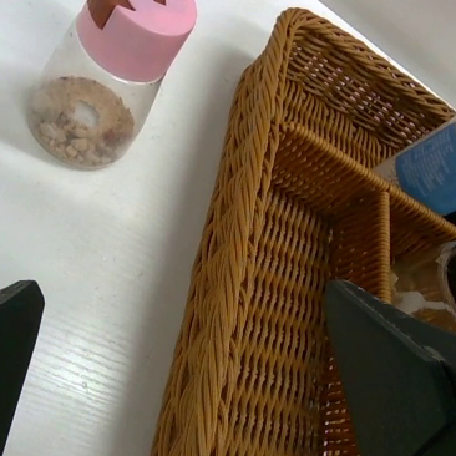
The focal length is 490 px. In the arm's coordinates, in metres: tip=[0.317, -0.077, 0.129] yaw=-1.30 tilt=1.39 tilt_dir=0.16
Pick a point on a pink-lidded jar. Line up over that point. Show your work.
Pink-lidded jar: pixel (104, 72)
Where the gripper would land: (65, 367)
Offset right in the image ~ -0.020 m (as if seen from straight overhead; perspective puts the point's pixel right of the landing spot)
Offset up in the image ~ 0.119 m
Image right, in the arm's axes = (cos(yaw), sin(yaw)) = (cos(-1.30), sin(-1.30)) = (0.267, -0.964)
Image up, in the arm's axes = (-sin(yaw), cos(yaw)) = (0.964, 0.267)
Move = offset right * image right + offset up * image up = -0.020 * (0.267, -0.964) + 0.119 * (0.964, 0.267) = (0.109, 0.051) m
Target = tip + move = (0.317, -0.077) + (0.109, 0.051) = (0.426, -0.026) m
Distance to move = sqrt(0.109**2 + 0.051**2) = 0.120 m
Lined up before moving (within 0.02 m)? 0.120 >= 0.02, so no
